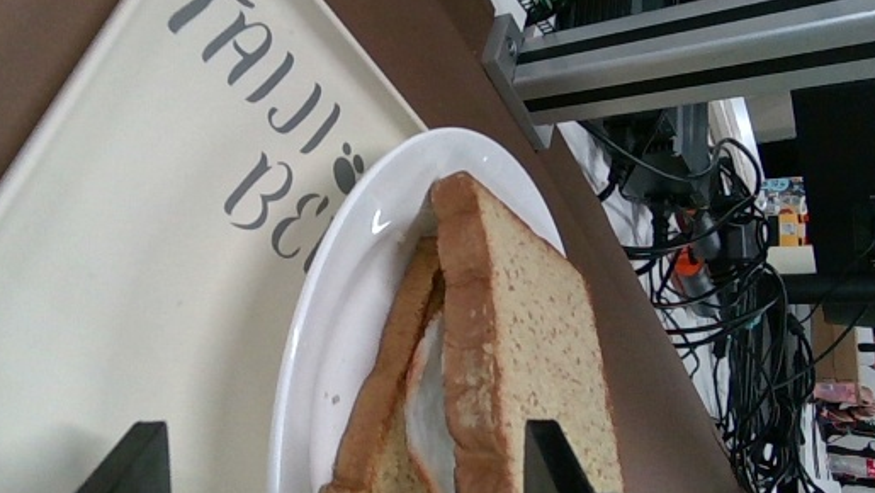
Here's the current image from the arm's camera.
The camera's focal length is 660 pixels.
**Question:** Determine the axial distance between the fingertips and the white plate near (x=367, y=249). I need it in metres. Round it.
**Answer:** Approximately 0.08 m

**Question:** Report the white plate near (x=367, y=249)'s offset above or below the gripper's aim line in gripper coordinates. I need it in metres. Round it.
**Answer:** 0.03 m up

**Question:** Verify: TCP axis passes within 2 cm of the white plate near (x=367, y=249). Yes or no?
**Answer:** No

